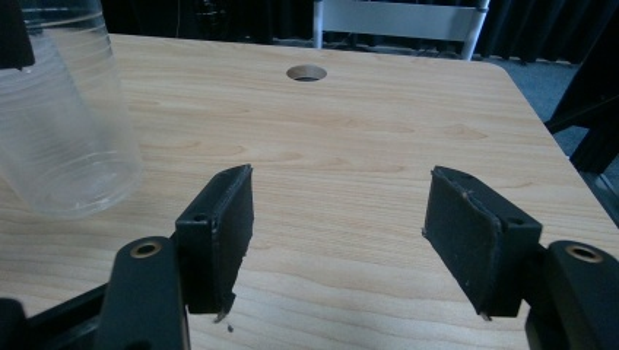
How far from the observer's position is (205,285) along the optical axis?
73mm

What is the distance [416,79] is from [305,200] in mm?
241

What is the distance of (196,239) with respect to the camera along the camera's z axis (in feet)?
0.23

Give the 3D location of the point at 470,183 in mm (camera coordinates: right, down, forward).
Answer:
(45, 2, 88)

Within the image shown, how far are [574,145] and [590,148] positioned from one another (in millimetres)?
190

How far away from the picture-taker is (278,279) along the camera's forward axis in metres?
0.18

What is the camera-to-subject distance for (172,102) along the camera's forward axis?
333 mm

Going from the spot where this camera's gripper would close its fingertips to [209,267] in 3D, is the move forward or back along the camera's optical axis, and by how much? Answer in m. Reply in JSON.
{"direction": "back", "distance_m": 0.040}

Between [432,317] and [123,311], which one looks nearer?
[123,311]

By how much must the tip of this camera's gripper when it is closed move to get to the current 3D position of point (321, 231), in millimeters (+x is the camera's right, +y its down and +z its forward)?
(0, 28, 95)

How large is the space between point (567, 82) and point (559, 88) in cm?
10.7

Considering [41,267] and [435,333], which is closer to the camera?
[435,333]

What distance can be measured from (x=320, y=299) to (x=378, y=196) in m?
0.09

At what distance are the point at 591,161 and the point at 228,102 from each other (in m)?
1.31

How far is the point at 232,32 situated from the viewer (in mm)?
1927

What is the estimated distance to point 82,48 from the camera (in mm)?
150

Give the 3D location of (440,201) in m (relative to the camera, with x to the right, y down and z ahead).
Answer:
(0.039, 0.008, 0.094)

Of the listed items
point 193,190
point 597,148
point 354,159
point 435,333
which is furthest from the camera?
point 597,148

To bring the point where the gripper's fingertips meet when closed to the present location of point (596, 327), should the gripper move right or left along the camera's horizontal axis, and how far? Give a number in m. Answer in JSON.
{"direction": "right", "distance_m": 0.033}

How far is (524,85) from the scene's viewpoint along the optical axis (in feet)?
5.47

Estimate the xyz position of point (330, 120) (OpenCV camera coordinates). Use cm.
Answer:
(2.2, -5.4, 30.9)

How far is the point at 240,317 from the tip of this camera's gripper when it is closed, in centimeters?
9.5

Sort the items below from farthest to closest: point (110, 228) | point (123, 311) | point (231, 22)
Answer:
1. point (231, 22)
2. point (110, 228)
3. point (123, 311)

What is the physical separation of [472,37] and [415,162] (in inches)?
58.31

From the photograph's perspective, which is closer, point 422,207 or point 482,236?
point 482,236

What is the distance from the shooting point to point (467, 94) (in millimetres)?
352

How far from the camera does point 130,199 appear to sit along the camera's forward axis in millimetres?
227
